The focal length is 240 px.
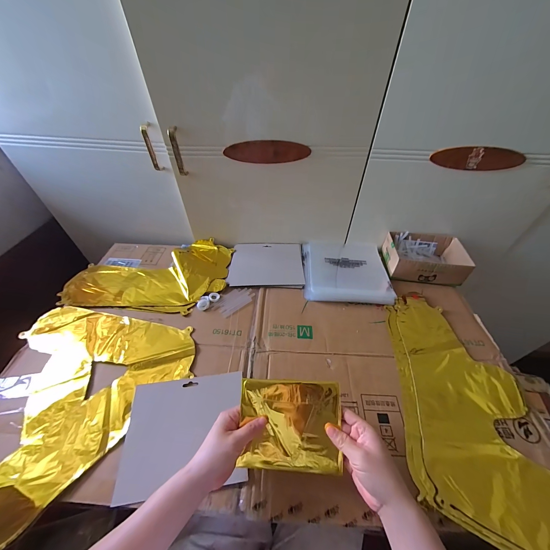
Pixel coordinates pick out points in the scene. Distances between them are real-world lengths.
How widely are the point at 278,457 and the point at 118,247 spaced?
2.304ft

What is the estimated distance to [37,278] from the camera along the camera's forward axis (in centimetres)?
70.9

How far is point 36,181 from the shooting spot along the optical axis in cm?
77.2

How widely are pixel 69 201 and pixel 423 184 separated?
1.17 meters

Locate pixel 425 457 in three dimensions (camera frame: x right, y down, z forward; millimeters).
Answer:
(242, 293, 385)

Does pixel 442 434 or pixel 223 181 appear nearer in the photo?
pixel 442 434

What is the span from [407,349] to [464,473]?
200mm

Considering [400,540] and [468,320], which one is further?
[468,320]

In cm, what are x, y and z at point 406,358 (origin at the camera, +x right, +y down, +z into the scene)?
(26.7, 17.0, 48.9)

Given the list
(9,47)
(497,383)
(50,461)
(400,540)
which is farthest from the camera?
(9,47)

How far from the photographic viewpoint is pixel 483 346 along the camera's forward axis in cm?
51.5

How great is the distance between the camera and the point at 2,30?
738 mm

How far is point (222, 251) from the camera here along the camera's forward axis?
28.34 inches

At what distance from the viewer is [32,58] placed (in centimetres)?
83.7

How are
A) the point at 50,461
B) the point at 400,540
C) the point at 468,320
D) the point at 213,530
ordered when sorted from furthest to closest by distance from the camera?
the point at 468,320
the point at 213,530
the point at 50,461
the point at 400,540

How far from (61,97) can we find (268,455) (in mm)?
1401

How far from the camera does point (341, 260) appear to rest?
683 mm

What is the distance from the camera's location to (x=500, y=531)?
334mm

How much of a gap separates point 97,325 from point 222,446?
0.41 meters

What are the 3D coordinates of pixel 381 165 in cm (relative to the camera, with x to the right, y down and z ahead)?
(27.6, -28.5, 62.4)

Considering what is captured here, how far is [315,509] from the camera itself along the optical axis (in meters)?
0.34

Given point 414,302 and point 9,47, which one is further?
point 9,47

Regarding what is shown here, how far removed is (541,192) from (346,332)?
56.9cm
